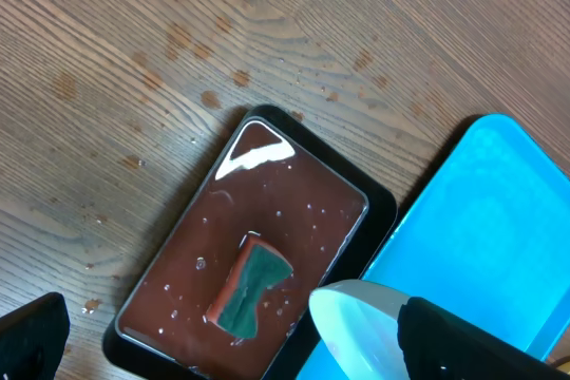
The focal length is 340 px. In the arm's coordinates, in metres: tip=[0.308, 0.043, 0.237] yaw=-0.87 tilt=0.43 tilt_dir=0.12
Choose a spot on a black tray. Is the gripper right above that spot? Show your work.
Black tray: pixel (133, 318)
Going straight down, the gripper lands at: (172, 200)
Gap right in the image ≈ -0.039 m
Gap up in the image ≈ -0.114 m
Image right, in the arm's axes = (cos(yaw), sin(yaw)) = (cos(-0.87), sin(-0.87)) = (0.645, -0.764)
Image up, in the arm's axes = (-sin(yaw), cos(yaw)) = (0.764, 0.645)
Move = gap right * image right + gap up * image up = -0.039 * (0.645, -0.764) + (-0.114) * (0.764, 0.645) = (-0.112, -0.044) m
Target = tip + move = (0.308, 0.043) + (-0.112, -0.044) = (0.196, -0.001) m
Length of the move = sqrt((-0.112)^2 + (-0.044)^2) = 0.120 m
Lined up (within 0.02 m)? 0.120 >= 0.02, so no
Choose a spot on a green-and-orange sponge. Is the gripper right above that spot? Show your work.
Green-and-orange sponge: pixel (253, 285)
Going straight down, the gripper lands at: (172, 200)
Gap right in the image ≈ 0.079 m
Gap up in the image ≈ -0.086 m
Image right, in the arm's axes = (cos(yaw), sin(yaw)) = (cos(-0.87), sin(-0.87)) = (0.645, -0.764)
Image up, in the arm's axes = (-sin(yaw), cos(yaw)) = (0.764, 0.645)
Move = gap right * image right + gap up * image up = 0.079 * (0.645, -0.764) + (-0.086) * (0.764, 0.645) = (-0.015, -0.116) m
Target = tip + move = (0.308, 0.043) + (-0.015, -0.116) = (0.293, -0.073) m
Length of the move = sqrt((-0.015)^2 + (-0.116)^2) = 0.117 m
Lined up (within 0.02 m)? 0.117 >= 0.02, so no
